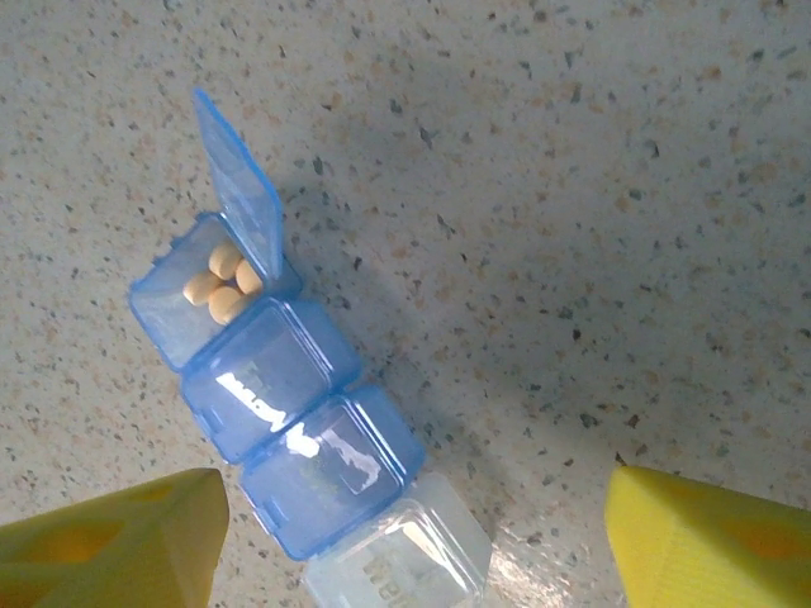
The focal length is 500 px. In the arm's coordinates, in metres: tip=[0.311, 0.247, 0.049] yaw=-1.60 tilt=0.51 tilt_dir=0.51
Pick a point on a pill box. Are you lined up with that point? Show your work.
Pill box: at (421, 556)
Going straight down, the gripper lands at: (455, 436)
Offset right in the image ≈ -0.005 m
Offset up in the image ≈ -0.025 m
Image right, in the arm's axes = (cos(yaw), sin(yaw)) = (cos(-1.60), sin(-1.60)) = (-0.029, -1.000)
Image up, in the arm's axes = (-sin(yaw), cos(yaw)) = (1.000, -0.029)
Move = offset right · image right + offset up · image up = -0.005 · (-0.029, -1.000) + (-0.025) · (1.000, -0.029) = (-0.025, 0.006) m
Target = tip + move = (0.311, 0.247) + (-0.025, 0.006) = (0.286, 0.253) m
Length of the move = √((-0.025)² + 0.006²) = 0.026 m
Lined up (within 0.02 m)? 0.026 ≥ 0.02, so no
